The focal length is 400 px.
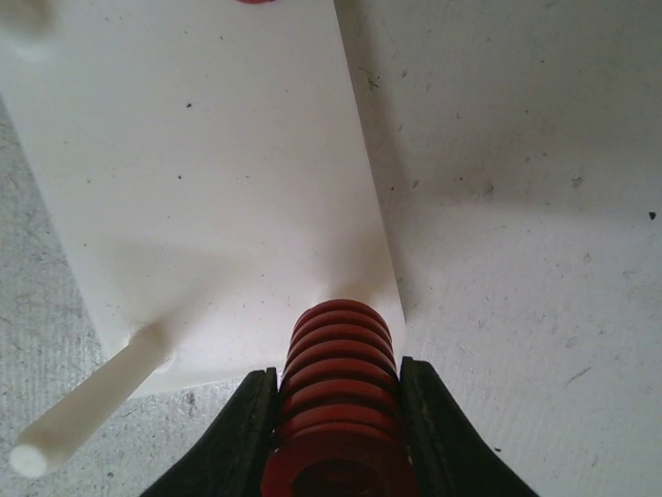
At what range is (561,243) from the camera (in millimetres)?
151

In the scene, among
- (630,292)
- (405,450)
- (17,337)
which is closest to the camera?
(405,450)

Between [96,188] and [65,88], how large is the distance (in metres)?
0.038

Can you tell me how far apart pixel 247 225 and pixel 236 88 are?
0.047 meters

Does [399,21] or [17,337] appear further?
[17,337]

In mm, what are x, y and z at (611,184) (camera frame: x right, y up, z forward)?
(104, 23, 145)

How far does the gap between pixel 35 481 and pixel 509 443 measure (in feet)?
0.740

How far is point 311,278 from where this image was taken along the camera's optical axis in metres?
0.148

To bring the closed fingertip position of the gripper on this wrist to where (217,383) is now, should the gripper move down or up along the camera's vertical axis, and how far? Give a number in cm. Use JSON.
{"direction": "down", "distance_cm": 2.7}

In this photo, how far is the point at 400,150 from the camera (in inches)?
5.82

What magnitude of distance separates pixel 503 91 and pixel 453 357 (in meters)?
0.104

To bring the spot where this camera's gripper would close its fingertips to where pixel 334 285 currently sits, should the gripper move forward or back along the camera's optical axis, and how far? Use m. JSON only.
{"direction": "forward", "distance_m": 0.052}

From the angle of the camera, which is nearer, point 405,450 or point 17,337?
point 405,450

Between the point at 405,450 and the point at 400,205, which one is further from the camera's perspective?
the point at 400,205

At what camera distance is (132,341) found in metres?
0.152

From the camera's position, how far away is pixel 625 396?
16.3cm

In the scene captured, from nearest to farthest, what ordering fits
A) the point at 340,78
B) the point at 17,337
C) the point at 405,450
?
the point at 405,450
the point at 340,78
the point at 17,337

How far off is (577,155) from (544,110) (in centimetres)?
2.1

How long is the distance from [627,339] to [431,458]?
140 millimetres

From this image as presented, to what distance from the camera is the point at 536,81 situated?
139mm

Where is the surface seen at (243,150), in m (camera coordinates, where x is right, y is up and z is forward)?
(-0.029, 0.033, 0.140)

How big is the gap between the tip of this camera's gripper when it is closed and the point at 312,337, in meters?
0.012

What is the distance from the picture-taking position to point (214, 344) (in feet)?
0.517

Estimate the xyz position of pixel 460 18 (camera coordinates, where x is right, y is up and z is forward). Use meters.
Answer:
(0.045, 0.078, 0.136)

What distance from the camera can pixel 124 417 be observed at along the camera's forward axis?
18.4 cm

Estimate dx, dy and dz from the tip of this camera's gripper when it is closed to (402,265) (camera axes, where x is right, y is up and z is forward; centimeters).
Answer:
(2.8, 2.6, 6.2)

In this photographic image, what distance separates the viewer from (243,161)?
0.462 ft
